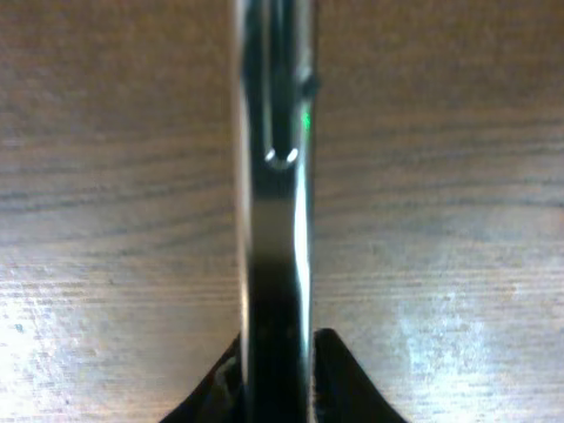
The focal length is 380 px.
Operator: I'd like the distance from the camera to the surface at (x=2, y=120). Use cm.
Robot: The surface at (x=2, y=120) sits about 10.1 cm away.
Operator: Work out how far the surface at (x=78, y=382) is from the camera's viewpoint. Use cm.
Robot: Somewhere near 12.8 cm.
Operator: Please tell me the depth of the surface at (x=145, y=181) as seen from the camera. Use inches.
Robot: It's about 4.3 in away.
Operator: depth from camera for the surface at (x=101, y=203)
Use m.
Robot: That's 0.109 m.
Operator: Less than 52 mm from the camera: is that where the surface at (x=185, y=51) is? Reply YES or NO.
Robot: NO.
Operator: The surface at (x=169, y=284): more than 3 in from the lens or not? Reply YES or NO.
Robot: YES.
